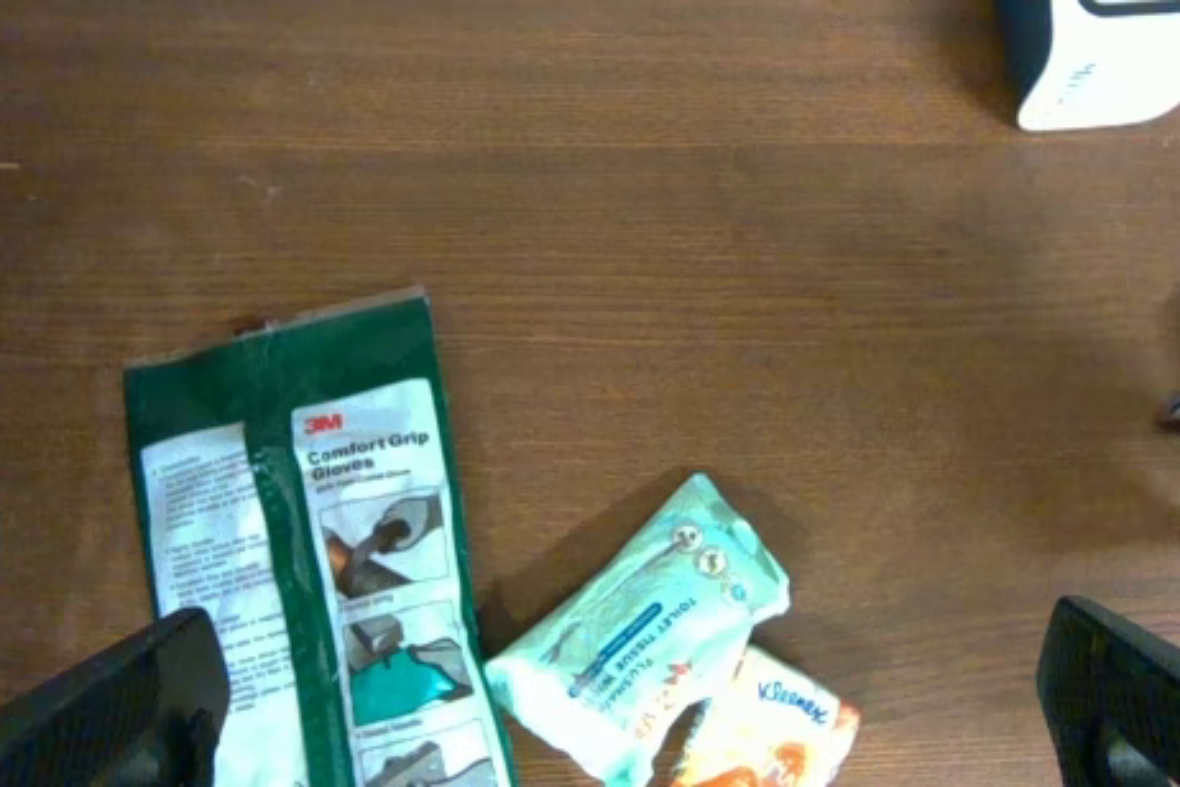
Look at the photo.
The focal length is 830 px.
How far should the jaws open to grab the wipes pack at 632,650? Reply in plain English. A grasp on the wipes pack at 632,650 requires a jaw opening of about 6.1 cm.
